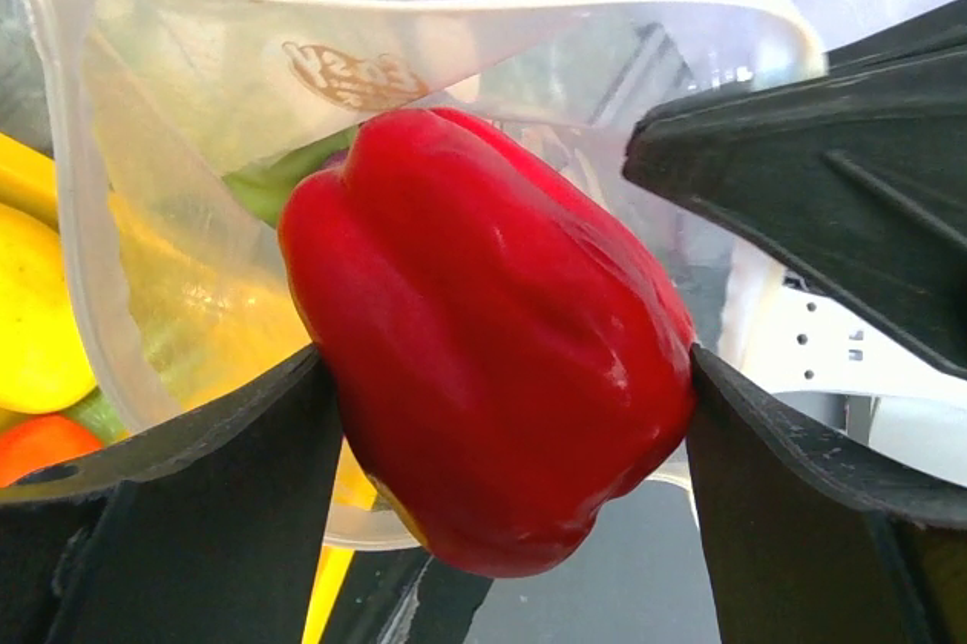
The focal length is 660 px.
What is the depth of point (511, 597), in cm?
41.6
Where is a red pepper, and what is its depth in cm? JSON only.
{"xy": [492, 307], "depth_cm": 11.1}
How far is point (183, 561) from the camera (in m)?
0.08
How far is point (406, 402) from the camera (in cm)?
11.7
